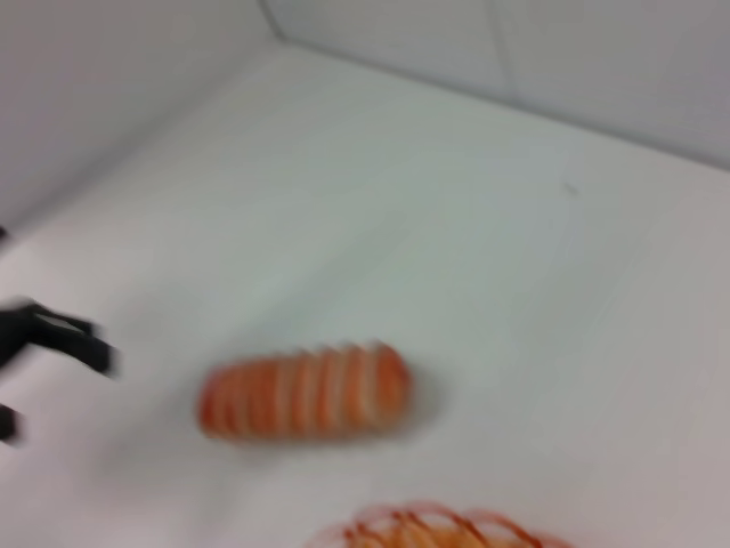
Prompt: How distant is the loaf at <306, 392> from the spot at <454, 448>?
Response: The distance from the spot at <454, 448> to the loaf at <306, 392> is 9.0 cm.

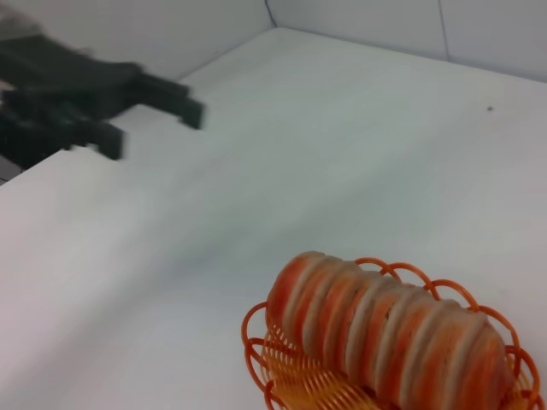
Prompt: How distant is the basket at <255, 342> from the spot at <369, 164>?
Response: The distance from the spot at <369, 164> to the basket at <255, 342> is 21.4 cm.

